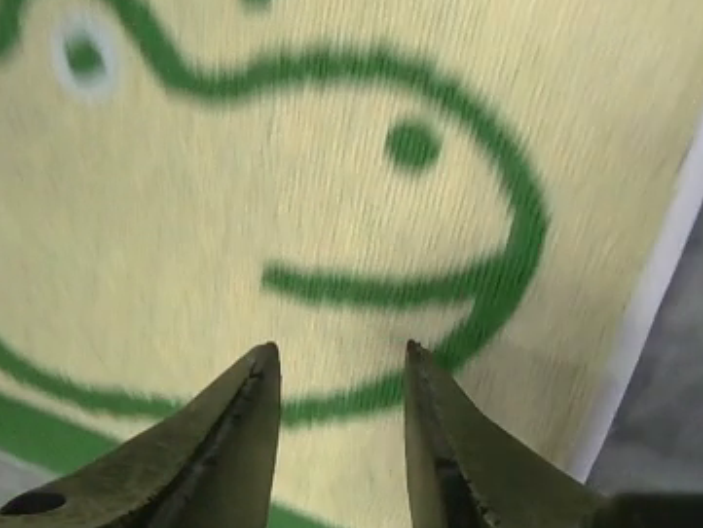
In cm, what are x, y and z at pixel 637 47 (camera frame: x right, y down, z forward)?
(5.2, -4.0, 13.9)

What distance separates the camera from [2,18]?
18.4 cm

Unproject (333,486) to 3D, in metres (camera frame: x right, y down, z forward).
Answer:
(-0.004, 0.056, 0.192)

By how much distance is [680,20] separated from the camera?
5.33 inches

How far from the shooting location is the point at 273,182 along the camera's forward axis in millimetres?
171

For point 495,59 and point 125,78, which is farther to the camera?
point 125,78

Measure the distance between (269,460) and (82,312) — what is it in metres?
0.085

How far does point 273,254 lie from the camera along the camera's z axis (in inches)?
6.96

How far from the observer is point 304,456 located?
19.2 cm

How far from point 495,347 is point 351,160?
0.051 meters

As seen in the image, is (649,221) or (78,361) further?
(78,361)

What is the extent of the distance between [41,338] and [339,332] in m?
0.088

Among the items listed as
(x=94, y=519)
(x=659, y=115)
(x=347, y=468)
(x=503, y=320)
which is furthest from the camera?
(x=347, y=468)

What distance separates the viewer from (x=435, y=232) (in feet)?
0.533

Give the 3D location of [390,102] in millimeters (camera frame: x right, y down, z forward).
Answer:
(8, -33, 157)

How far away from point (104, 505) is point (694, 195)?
0.390 feet

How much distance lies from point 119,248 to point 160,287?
1.4 centimetres

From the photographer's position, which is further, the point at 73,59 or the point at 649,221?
the point at 73,59

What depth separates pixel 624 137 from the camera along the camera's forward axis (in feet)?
0.473

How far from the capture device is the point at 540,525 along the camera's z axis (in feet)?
0.221

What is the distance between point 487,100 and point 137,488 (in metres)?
0.102

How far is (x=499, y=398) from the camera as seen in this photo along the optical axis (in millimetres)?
169

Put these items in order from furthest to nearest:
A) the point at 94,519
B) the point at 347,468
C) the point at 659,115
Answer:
the point at 347,468
the point at 659,115
the point at 94,519
